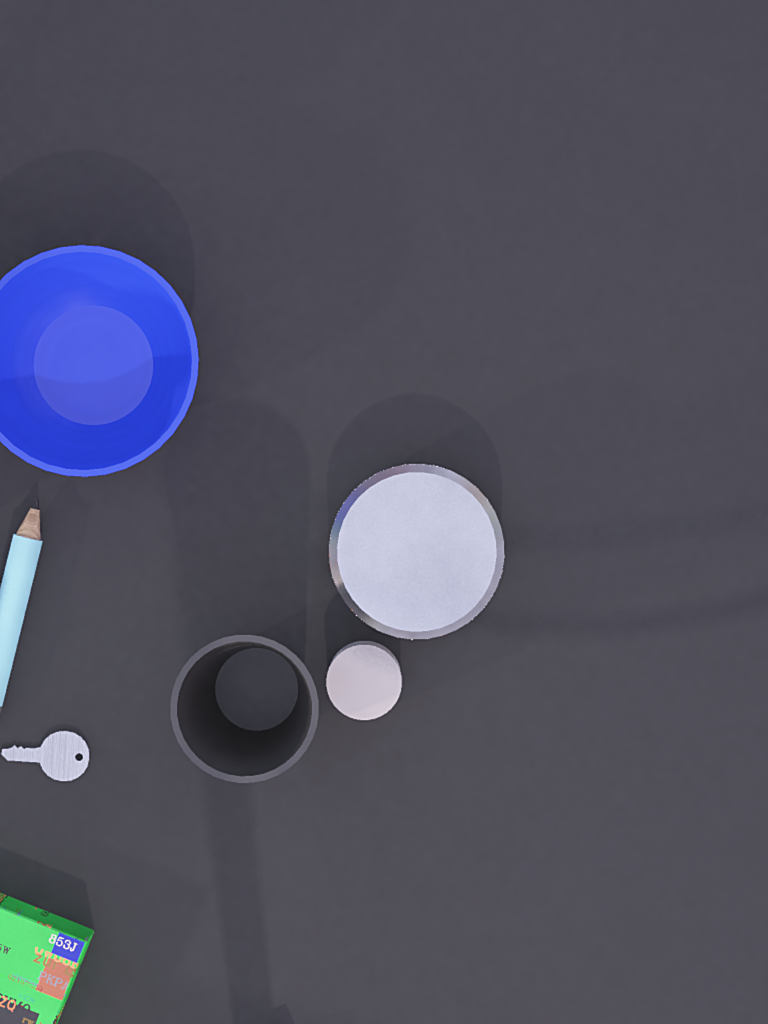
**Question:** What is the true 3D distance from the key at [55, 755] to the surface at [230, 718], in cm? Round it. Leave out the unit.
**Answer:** 9

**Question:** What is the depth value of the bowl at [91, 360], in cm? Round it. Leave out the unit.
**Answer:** 108

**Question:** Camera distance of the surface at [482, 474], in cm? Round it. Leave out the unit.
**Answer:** 109

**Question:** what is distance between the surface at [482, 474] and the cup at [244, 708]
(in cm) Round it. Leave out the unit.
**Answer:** 17

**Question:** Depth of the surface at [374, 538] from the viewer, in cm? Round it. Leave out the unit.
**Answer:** 105

